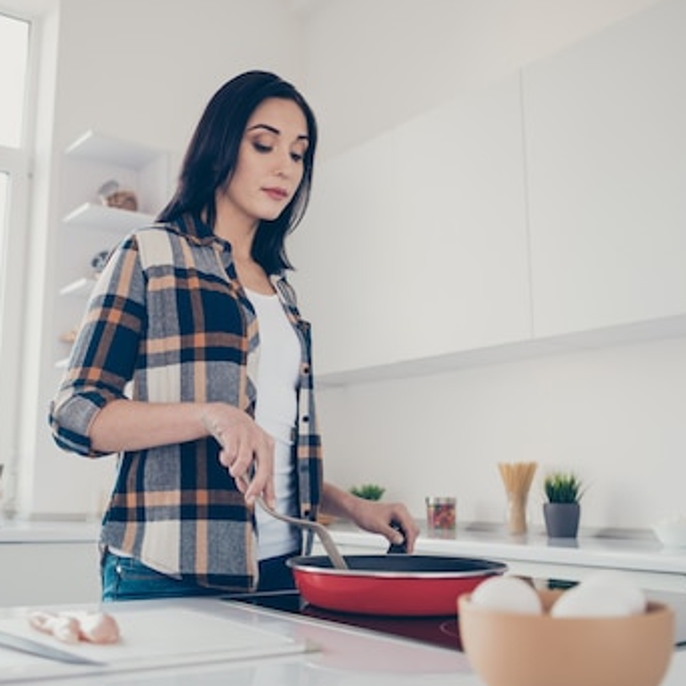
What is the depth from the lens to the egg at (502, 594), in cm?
53.0
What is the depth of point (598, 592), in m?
0.491
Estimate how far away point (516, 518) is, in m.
2.598
